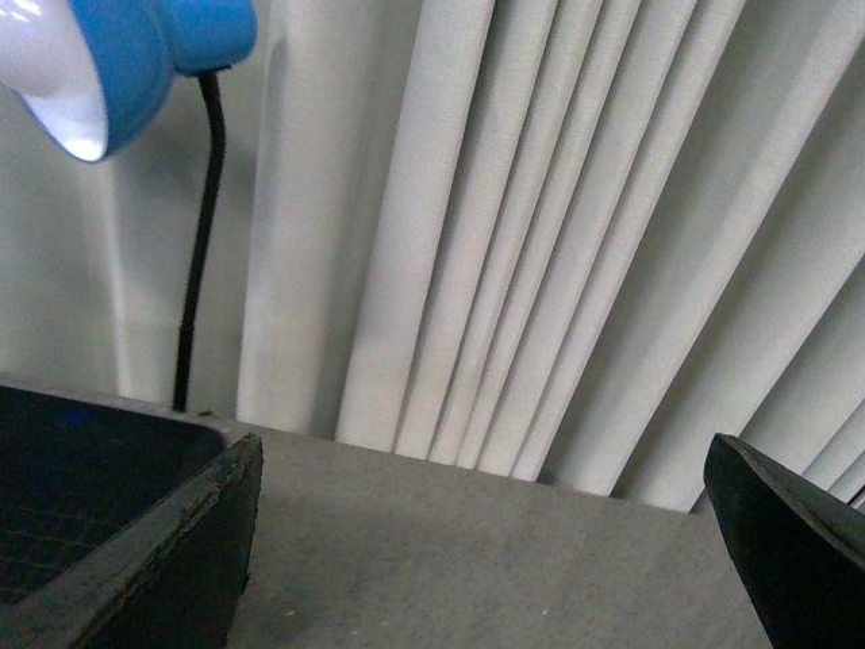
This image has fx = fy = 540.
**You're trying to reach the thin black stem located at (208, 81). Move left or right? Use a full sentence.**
Relative to my fingers, the thin black stem located at (208, 81) is on my left.

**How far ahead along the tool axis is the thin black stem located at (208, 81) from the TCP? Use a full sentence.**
Projected onto the approach axis, the distance from the fingertips to the thin black stem located at (208, 81) comes to 28.4 cm.

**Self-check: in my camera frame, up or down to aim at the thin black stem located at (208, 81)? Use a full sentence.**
In the wrist camera frame, the gripper points at the thin black stem located at (208, 81) by going up.

